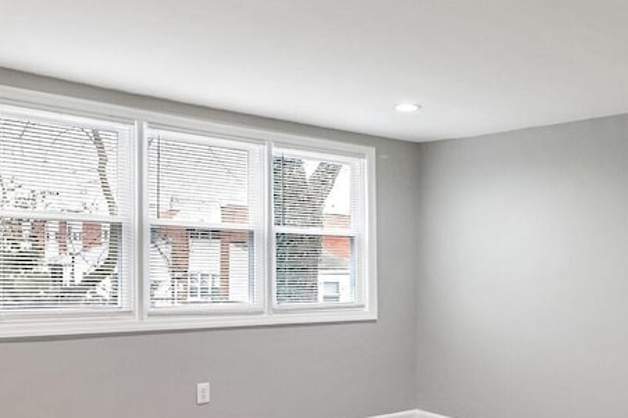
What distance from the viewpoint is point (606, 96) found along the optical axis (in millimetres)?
4195

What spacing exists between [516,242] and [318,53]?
2.52 m

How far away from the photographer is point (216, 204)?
16.1 feet

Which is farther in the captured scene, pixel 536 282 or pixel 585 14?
pixel 536 282

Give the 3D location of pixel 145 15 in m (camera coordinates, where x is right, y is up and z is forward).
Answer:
(-0.71, 0.81, 3.03)

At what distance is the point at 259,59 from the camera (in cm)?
361

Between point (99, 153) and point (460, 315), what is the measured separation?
3.02 m

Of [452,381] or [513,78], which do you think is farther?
[452,381]

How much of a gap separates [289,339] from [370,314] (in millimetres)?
818

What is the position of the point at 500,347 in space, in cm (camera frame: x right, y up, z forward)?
(143, -106, 526)

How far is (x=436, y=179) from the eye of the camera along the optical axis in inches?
231

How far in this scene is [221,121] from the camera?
485 cm

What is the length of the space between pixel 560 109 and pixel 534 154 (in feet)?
2.09

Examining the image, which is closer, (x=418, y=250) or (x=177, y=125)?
(x=177, y=125)

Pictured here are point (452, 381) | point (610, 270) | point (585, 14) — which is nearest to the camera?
point (585, 14)

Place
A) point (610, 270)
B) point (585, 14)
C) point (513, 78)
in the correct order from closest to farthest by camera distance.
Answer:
point (585, 14) → point (513, 78) → point (610, 270)

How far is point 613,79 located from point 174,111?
2.68m

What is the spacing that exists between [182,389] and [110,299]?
755 millimetres

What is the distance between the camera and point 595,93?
4137 mm

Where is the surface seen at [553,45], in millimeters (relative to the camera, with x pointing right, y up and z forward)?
(1120, 760, 3245)

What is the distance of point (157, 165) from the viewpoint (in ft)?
15.2

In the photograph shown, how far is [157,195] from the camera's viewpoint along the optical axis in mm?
4612

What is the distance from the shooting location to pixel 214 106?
4.76 m
